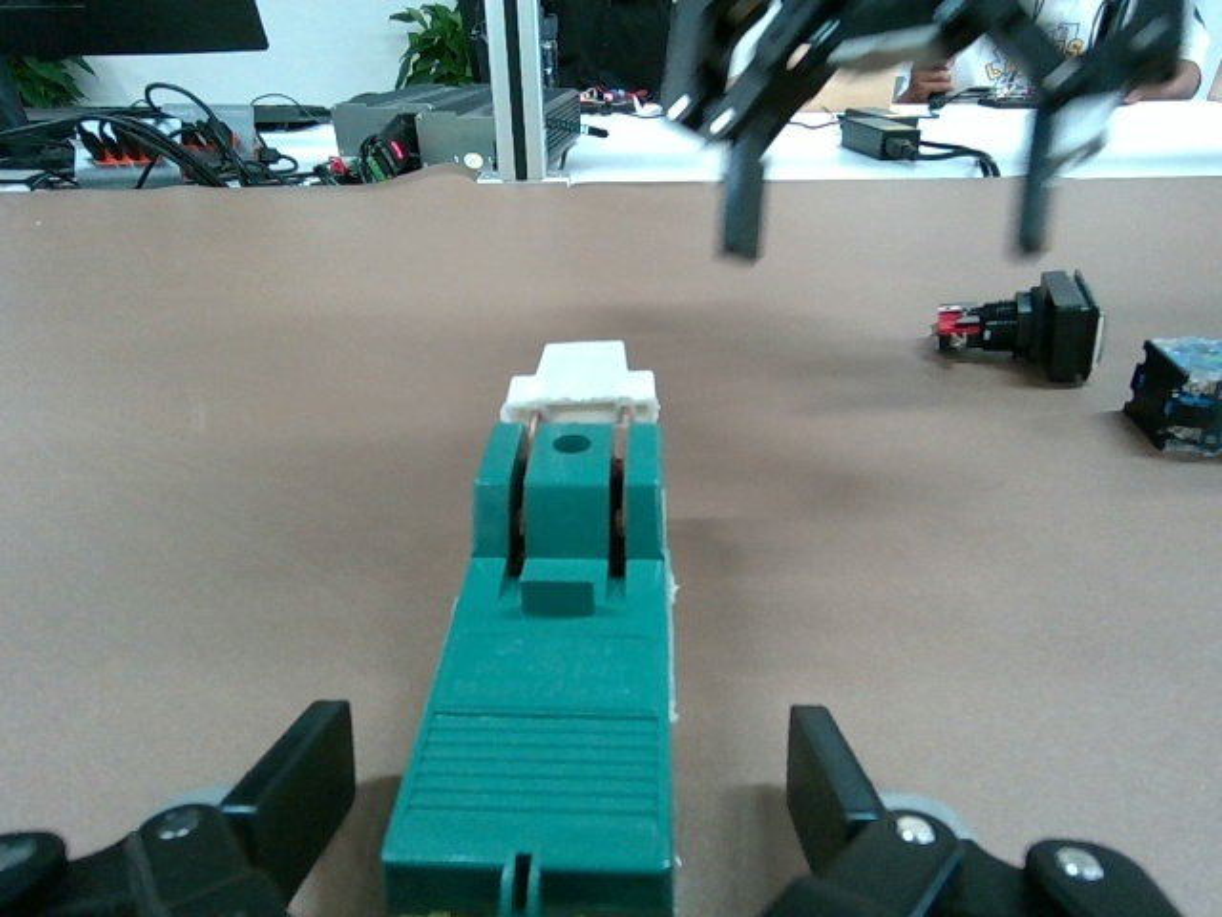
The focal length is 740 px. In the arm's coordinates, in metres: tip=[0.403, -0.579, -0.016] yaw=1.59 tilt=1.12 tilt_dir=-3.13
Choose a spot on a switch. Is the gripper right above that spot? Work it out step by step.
Switch: pixel (564, 650)
Where the gripper would land: (570, 746)
Error right in the picture ≈ 0.001 m
Error up in the picture ≈ -0.010 m, after correcting for the viewing angle (in raw pixels, the point is above the landing spot)
Picture right, in the arm's axes = (cos(yaw), sin(yaw)) = (cos(1.59), sin(1.59)) = (-0.019, 1.000)
Picture up, in the arm's axes = (-sin(yaw), cos(yaw)) = (-1.000, -0.019)
Move = error right · picture right + error up · picture up = 0.001 · (-0.019, 1.000) + (-0.010) · (-1.000, -0.019) = (0.010, 0.001) m
Goal = tip + move = (0.403, -0.579) + (0.010, 0.001) = (0.413, -0.578) m
Length of the move = √(0.010² + 0.001²) = 0.010 m
Lined up (within 0.02 m)? 0.010 < 0.02, so yes
